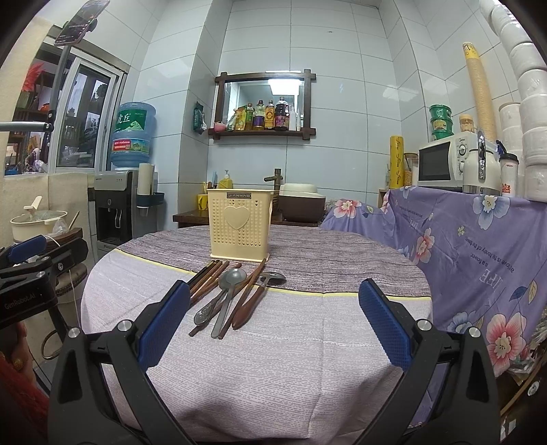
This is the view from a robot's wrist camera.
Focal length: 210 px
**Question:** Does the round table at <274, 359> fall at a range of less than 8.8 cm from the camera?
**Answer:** no

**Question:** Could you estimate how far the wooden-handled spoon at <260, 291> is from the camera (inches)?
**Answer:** 11.6

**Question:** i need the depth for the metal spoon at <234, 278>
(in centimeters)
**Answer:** 33.2

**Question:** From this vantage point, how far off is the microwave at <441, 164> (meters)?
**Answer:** 0.749

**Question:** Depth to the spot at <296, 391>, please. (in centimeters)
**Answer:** 13.1

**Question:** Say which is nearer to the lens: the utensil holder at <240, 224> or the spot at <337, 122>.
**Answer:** utensil holder at <240, 224>

